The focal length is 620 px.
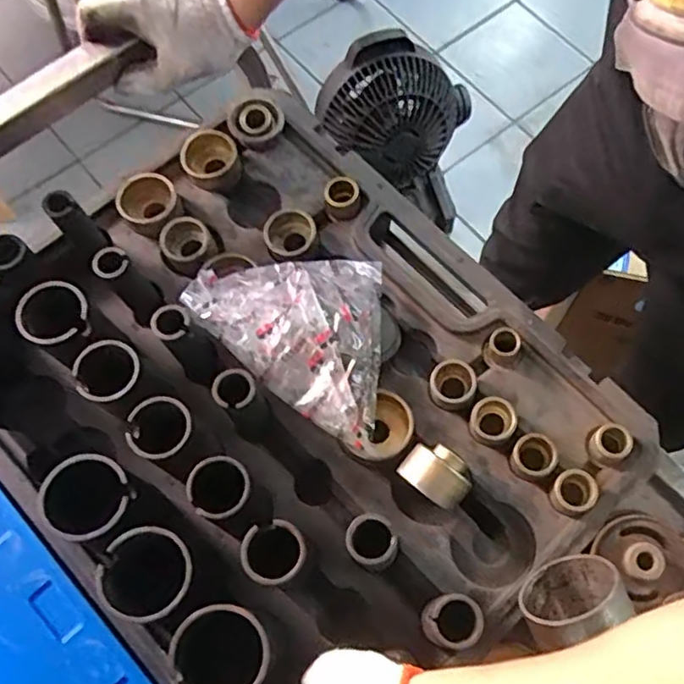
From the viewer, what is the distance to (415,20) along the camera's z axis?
6.029 feet

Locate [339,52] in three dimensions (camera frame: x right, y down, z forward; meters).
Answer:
(0.008, -0.792, 1.825)

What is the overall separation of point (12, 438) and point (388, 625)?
1.143ft

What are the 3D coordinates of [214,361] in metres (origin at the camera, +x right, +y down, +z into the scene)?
(-0.110, 0.020, 0.563)

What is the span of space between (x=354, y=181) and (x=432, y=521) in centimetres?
31.6

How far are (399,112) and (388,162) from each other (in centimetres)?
9.2

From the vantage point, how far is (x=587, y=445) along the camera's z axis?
1.593ft

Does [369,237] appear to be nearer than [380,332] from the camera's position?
No

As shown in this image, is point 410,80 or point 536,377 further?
point 410,80

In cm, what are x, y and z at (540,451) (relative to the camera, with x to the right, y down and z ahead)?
(16.5, 9.1, 48.7)

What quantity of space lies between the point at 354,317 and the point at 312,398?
79mm

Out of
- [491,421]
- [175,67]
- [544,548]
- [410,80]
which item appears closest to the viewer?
[544,548]

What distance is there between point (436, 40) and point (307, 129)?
4.597 ft

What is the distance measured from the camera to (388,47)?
3.996 feet

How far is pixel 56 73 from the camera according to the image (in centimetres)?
55.6

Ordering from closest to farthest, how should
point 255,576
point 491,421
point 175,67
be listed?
point 255,576
point 491,421
point 175,67

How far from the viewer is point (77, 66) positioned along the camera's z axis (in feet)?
1.832

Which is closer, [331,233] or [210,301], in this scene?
[210,301]

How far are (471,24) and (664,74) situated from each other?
6.025 ft

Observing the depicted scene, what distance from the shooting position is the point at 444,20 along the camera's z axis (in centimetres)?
183.7

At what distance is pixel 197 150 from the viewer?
2.071 ft

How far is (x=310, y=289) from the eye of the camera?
21.09 inches

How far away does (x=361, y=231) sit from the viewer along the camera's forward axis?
0.582 m
